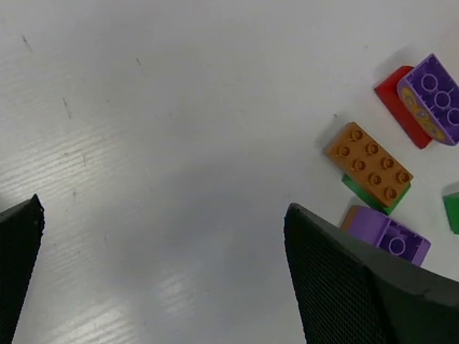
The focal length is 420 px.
- Assuming x increases rightward, does the purple brick at [429, 91] have a larger x-coordinate than the image's centre pixel?
A: no
B: yes
- B
- Does the green brick at [347, 180] lie within pixel columns width / 2 to width?
A: yes
B: no
- A
- Suppose the image is rotated 180 degrees. Which of the orange brick at [355, 151] or the purple brick at [429, 91] would end up nearer the top edge?
A: the purple brick
B: the orange brick
- B
- To move the orange brick at [355, 151] closer to the middle of the picture, which way would it have to go, right or left?
A: left
B: right
- A
